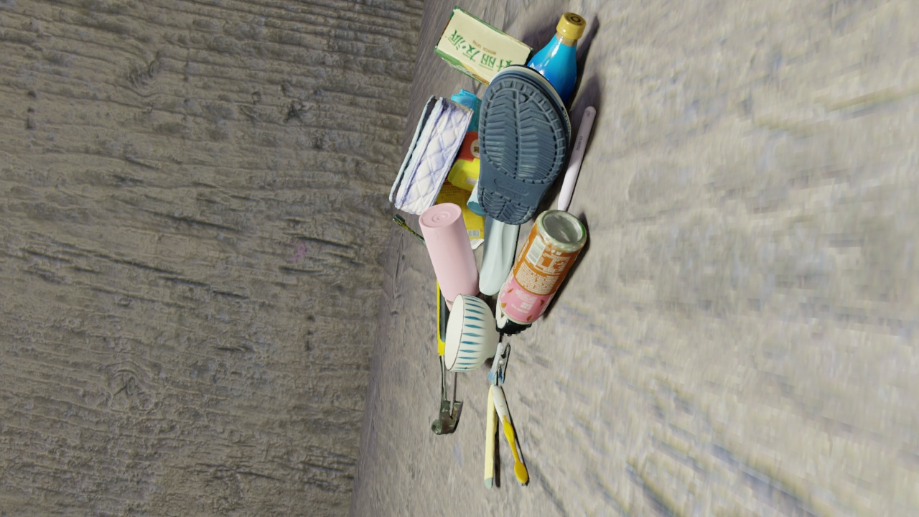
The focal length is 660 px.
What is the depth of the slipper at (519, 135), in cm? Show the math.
Edges: (522, 65), (522, 224)
Actual size parallel to the image plane: about 19.1 cm
Size in pixels = 224 - 65 = 159 px
Distance from the camera = focal length * actual size / size in pixels = 660 * 19.1 / 159 = 79.3 cm
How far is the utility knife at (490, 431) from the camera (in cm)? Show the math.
Edges: (491, 386), (486, 488)
Actual size parallel to the image plane: about 14.4 cm
Size in pixels = sqrt((491 - 486)^2 + (488 - 386)^2) = 102 px
Distance from the camera = focal length * actual size / size in pixels = 660 * 14.4 / 102 = 93.2 cm
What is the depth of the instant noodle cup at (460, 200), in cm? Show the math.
Edges: (439, 189), (483, 242)
Actual size parallel to the image plane: about 12.1 cm
Size in pixels = sqrt((483 - 439)^2 + (242 - 189)^2) = 69 px
Distance from the camera = focal length * actual size / size in pixels = 660 * 12.1 / 69 = 115.7 cm
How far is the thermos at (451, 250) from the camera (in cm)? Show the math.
Edges: (436, 204), (463, 295)
Actual size parallel to the image plane: about 14.8 cm
Size in pixels = sqrt((463 - 436)^2 + (295 - 204)^2) = 95 px
Distance from the camera = focal length * actual size / size in pixels = 660 * 14.8 / 95 = 102.8 cm
